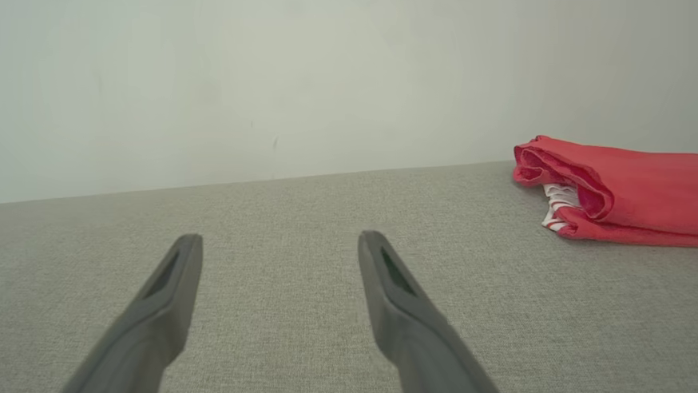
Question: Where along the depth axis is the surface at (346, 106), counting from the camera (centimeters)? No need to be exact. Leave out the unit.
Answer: 61

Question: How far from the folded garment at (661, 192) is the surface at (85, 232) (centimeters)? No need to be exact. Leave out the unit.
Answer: 50

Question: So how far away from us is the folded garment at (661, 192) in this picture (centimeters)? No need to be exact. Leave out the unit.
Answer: 32

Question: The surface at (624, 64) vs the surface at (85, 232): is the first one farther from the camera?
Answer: Yes

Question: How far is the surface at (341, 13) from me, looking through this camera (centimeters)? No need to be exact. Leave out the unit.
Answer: 57

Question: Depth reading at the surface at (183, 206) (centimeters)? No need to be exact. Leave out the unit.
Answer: 41

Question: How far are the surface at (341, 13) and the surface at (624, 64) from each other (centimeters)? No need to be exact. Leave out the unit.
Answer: 39

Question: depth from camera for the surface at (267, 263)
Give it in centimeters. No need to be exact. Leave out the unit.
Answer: 30

